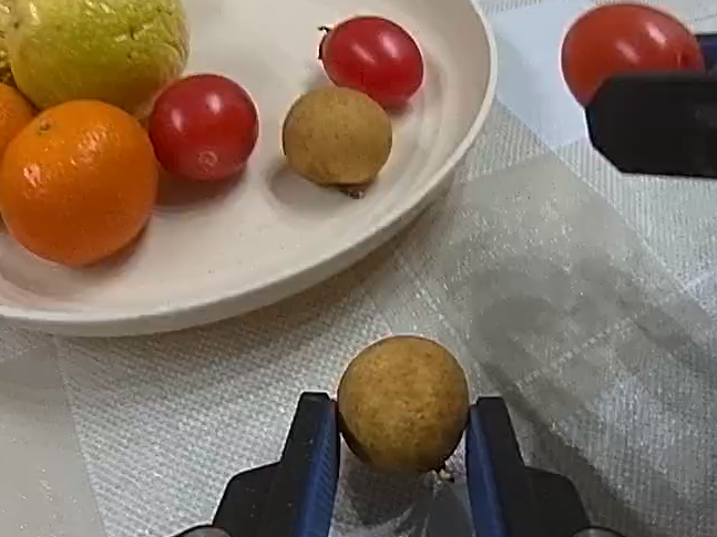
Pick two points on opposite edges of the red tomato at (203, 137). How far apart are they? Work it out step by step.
Actual span ≈ 3.4 cm
Endpoints: (203, 74), (203, 181)
Span in the image = 181 − 74 = 107 px
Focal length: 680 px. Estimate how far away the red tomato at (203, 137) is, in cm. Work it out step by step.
Depth = focal length × actual span ÷ span in the image = 680 × 3.4 ÷ 107 = 21.6 cm
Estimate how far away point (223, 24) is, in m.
0.29
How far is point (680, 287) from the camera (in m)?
0.20
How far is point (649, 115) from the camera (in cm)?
11.1
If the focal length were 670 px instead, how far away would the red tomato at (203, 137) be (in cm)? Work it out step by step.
Depth = focal length × actual span ÷ span in the image = 670 × 3.4 ÷ 107 = 21.3 cm
